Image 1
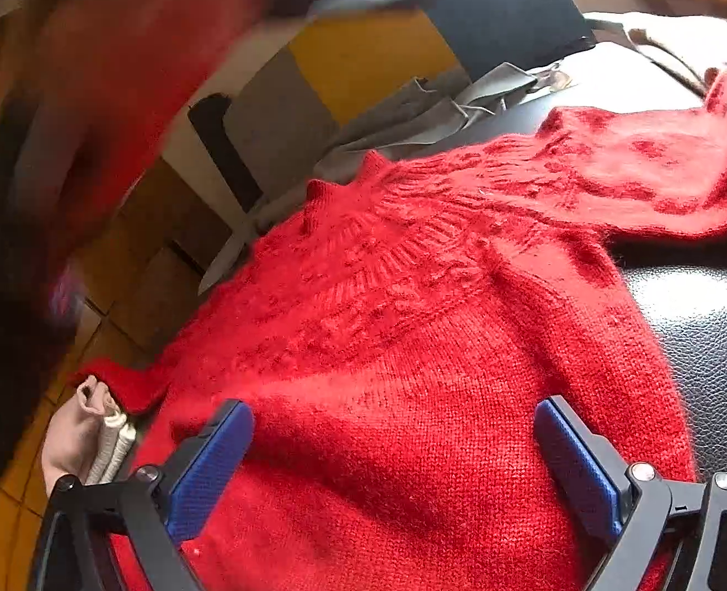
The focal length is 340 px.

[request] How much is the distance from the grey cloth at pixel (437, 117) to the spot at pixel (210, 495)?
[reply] The 3D distance between the grey cloth at pixel (437, 117) and the spot at pixel (210, 495) comes to 77.0 cm.
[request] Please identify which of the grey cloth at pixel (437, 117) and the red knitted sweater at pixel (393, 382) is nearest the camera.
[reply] Between the red knitted sweater at pixel (393, 382) and the grey cloth at pixel (437, 117), the nearer to the camera turns out to be the red knitted sweater.
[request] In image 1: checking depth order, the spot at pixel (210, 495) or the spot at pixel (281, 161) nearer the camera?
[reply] Comparing how far the spot at pixel (210, 495) and the spot at pixel (281, 161) are from the camera, the nearer is the spot at pixel (210, 495).
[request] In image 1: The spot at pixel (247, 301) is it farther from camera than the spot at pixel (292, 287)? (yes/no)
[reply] Yes
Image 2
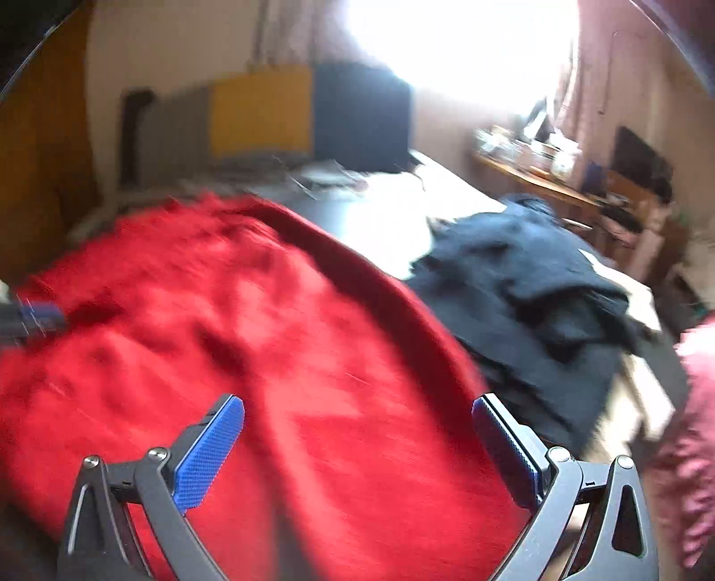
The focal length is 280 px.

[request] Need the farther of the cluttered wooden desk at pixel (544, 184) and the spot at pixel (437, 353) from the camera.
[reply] Looking at the cluttered wooden desk at pixel (544, 184) and the spot at pixel (437, 353), the one further back is the cluttered wooden desk at pixel (544, 184).
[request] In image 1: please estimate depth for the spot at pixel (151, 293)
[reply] Measured from the camera, the spot at pixel (151, 293) is 113.4 cm away.
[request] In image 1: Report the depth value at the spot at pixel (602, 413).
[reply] Along the camera's viewing axis, the spot at pixel (602, 413) is 8.5 cm out.
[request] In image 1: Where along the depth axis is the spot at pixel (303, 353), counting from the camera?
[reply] The spot at pixel (303, 353) sits 21.3 cm from the camera.
